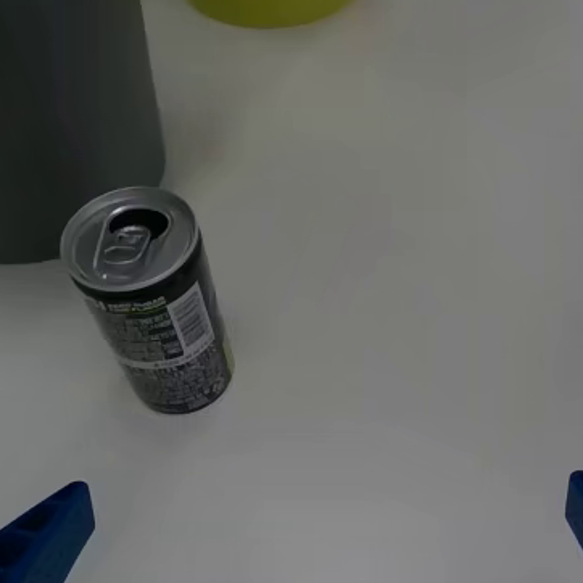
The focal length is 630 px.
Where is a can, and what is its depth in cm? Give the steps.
Position in the image: (145, 272)
Opposite edges: (102, 329), (208, 271)
Size in the image = √((208 − 102)² + (329 − 271)²) = 121 px
Physical size ≈ 4.8 cm
Distance from the camera = focal length × physical size ÷ size in the image = 630 × 4.8 ÷ 121 = 25.0 cm
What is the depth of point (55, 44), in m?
0.280
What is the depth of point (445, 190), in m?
0.402
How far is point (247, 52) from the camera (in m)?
0.487
